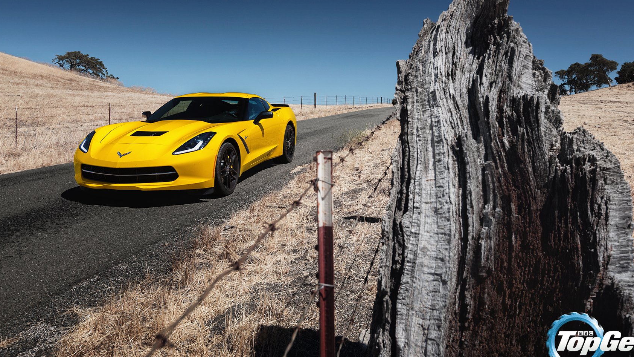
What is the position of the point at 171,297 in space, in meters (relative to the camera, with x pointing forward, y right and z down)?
(2.94, -1.06, 0.87)

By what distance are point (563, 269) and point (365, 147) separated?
8537 mm

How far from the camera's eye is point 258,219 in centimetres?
467

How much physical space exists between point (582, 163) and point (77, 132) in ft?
51.5

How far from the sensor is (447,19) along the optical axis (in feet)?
6.57

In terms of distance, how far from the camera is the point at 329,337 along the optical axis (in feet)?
5.72

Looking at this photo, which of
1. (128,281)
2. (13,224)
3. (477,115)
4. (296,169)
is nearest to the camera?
(477,115)

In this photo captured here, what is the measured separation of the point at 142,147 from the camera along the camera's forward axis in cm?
520

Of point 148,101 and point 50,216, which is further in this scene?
point 148,101

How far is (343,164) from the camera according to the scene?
25.8ft

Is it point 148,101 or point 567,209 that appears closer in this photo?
point 567,209

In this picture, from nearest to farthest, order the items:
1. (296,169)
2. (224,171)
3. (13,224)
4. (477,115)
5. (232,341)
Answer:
(477,115) < (232,341) < (13,224) < (224,171) < (296,169)

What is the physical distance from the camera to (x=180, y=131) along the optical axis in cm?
556

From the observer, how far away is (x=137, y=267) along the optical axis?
11.7 ft

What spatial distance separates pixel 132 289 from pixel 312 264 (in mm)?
1496

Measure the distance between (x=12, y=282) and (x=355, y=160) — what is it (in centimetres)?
624

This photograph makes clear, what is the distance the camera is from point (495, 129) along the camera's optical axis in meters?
1.61

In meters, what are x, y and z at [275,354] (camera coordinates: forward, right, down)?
(2.39, -0.25, 1.05)

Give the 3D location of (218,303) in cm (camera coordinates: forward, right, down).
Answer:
(301, -74, 93)

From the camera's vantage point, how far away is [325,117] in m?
23.4

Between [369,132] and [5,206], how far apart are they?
27.3 ft

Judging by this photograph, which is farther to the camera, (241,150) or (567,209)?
(241,150)

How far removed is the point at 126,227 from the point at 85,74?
59401 millimetres
